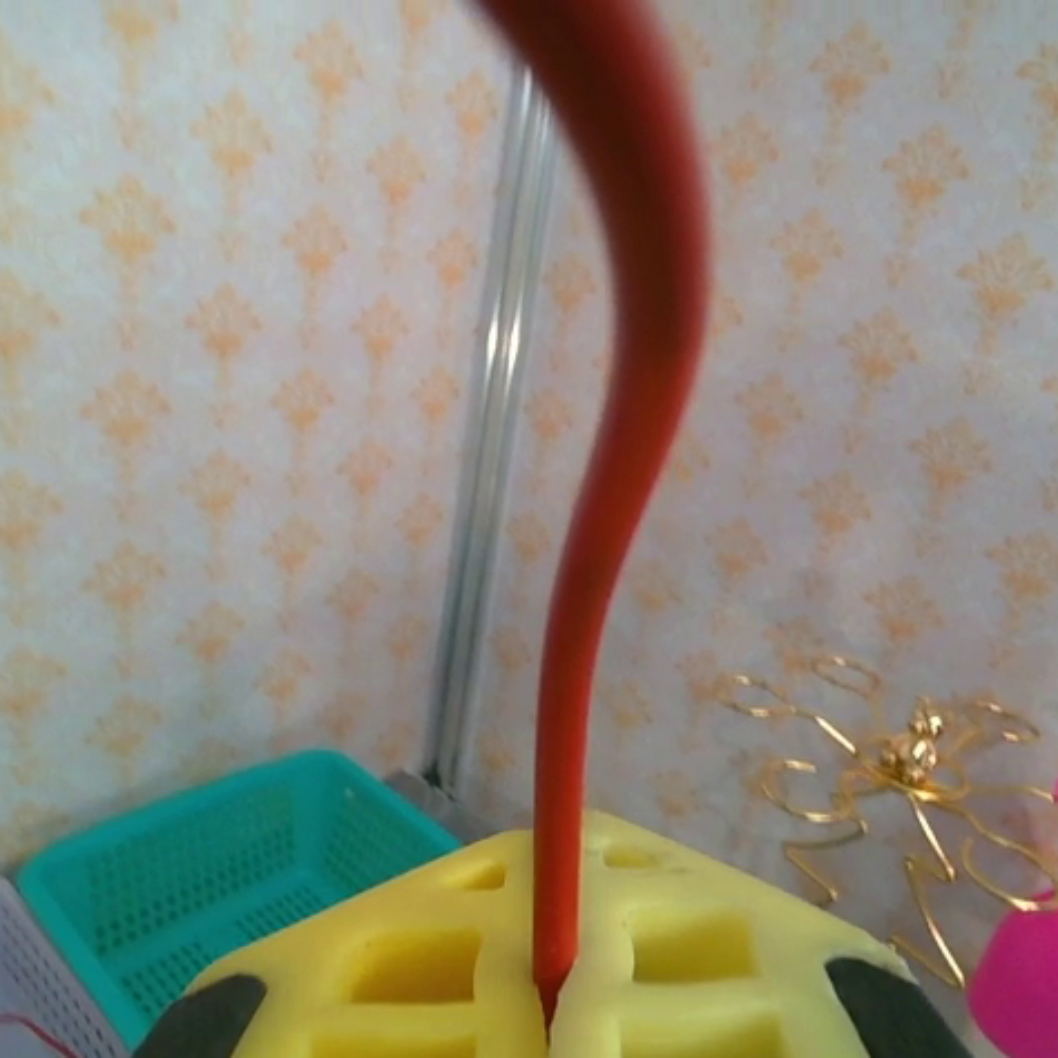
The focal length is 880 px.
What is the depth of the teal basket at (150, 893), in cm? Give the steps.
Physical span ~ 26.0 cm
Edge pixels: (67, 961), (371, 774)
Apparent span = sqrt((371 - 67)**2 + (961 - 774)**2) = 357 px
Depth = focal length * physical span / apparent span = 880 * 26.0 / 357 = 64.1 cm
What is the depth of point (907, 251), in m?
0.61
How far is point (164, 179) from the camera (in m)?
0.55
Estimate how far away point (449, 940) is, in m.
0.07
